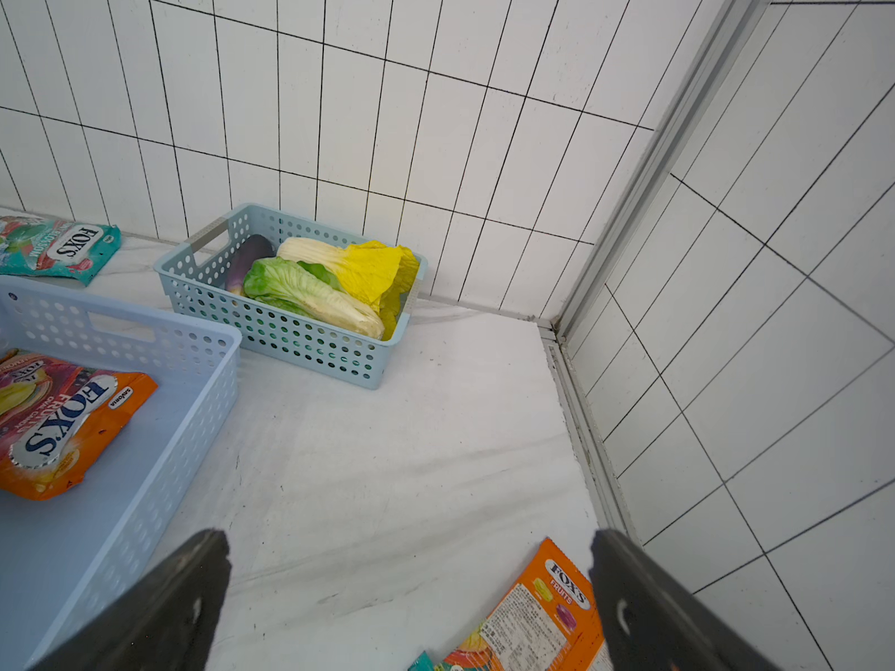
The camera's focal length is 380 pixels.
Determine whether the orange candy bag at <19, 429> is positioned to the right of the gripper in the frame. Reply YES or NO. NO
How far away along the pointing direction is the orange candy bag at <19, 429> from the gripper fingertips in millimeters? 184 millimetres
